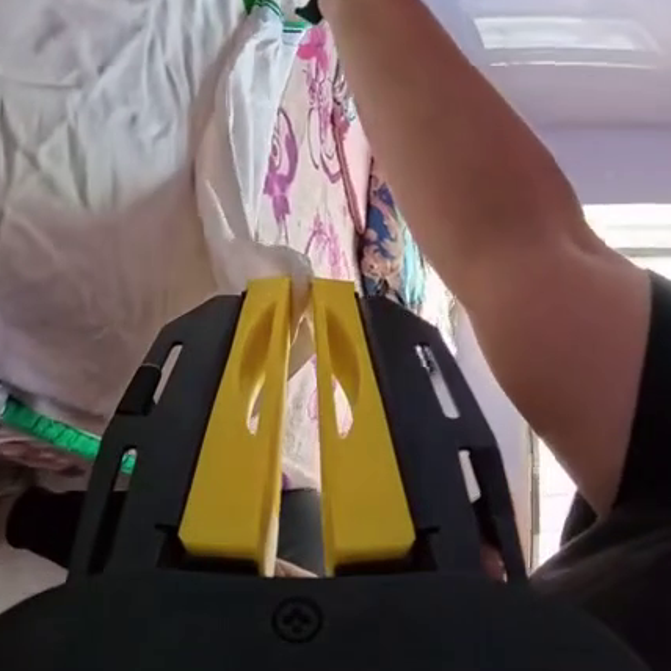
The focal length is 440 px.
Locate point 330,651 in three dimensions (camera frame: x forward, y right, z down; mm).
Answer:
(48, 0, 40)

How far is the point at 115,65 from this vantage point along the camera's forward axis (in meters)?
0.219

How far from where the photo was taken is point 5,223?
0.168m

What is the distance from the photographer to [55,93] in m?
0.178

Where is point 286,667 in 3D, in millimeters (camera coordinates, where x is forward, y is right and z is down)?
(47, -5, 42)

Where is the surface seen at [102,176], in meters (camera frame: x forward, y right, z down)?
(0.226, -0.138, -0.091)

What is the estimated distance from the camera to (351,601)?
0.054 m

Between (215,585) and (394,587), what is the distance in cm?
2.4

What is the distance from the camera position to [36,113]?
0.558ft

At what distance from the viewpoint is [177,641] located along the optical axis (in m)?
0.048

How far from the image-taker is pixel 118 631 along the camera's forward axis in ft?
0.155

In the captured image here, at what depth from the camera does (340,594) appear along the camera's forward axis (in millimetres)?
54

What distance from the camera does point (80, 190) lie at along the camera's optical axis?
0.211 meters
